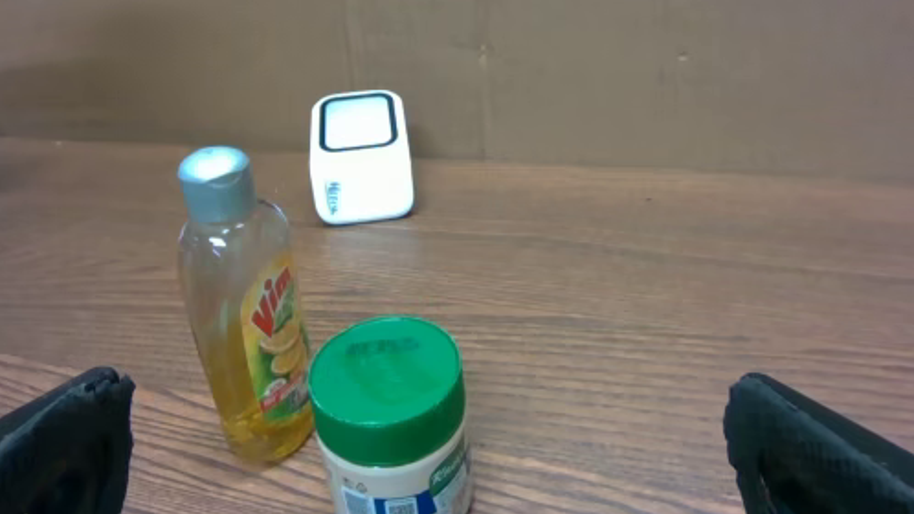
Question: Sideways move to line up with the green-lidded container seen at <388, 368>, please.
Answer: left: 1 inch

Question: How far is it, along the gripper's heading, from the fingertips to the green-lidded container seen at <388, 368>?
Answer: approx. 5 inches

Question: Do you know how far the fingertips are from the bottle seen at <237, 274>?
Answer: approx. 8 inches

